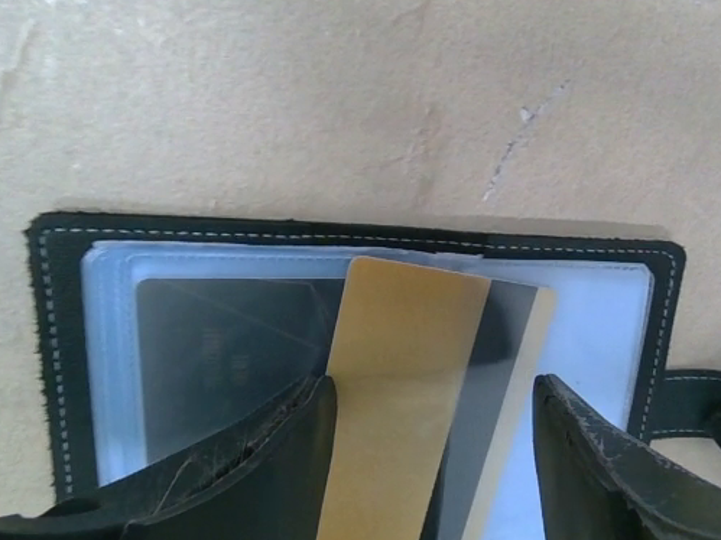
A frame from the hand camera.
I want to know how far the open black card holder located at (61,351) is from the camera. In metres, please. 0.153 metres
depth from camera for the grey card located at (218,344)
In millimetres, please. 154 millimetres
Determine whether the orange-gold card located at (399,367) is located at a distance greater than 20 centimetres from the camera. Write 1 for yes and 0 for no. 0
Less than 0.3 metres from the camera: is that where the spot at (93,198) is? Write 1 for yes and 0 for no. 1
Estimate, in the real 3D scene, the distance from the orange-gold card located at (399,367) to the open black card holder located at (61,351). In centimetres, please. 7.7 centimetres
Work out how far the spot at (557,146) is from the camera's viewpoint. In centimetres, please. 15.2 centimetres
